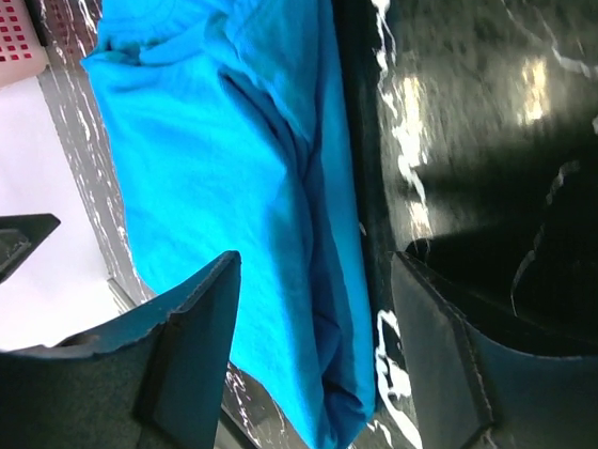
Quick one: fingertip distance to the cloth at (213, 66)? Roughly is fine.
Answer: Estimated at 3 inches.
